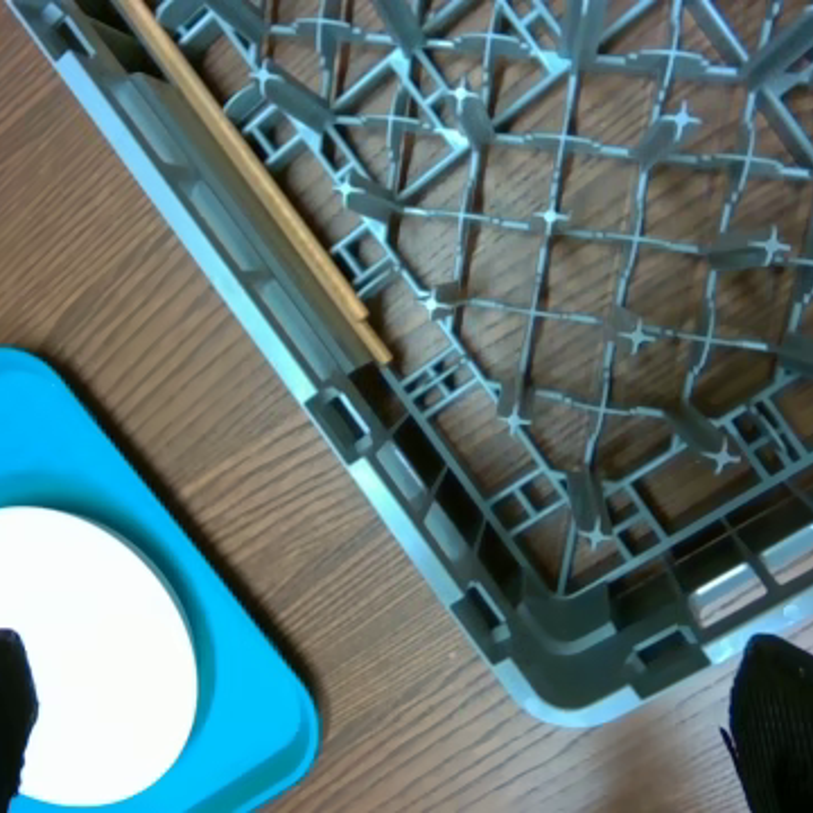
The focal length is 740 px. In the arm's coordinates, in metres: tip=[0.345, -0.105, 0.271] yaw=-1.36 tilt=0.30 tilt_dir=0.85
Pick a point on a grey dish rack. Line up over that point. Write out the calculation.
Grey dish rack: pixel (683, 294)
Spot straight below the gripper: (485, 373)
Error right in the image ≈ 0.089 m
Error up in the image ≈ 0.039 m
Image right, in the arm's axes = (cos(yaw), sin(yaw)) = (cos(-1.36), sin(-1.36)) = (0.209, -0.978)
Image up, in the arm's axes = (-sin(yaw), cos(yaw)) = (0.978, 0.209)
Move = error right × image right + error up × image up = 0.089 × (0.209, -0.978) + 0.039 × (0.978, 0.209) = (0.057, -0.079) m
New position = tip + move = (0.345, -0.105) + (0.057, -0.079) = (0.402, -0.184) m
Distance to move = √(0.057² + (-0.079)²) = 0.097 m
Already lined up (within 0.02 m)? 0.097 ≥ 0.02, so no
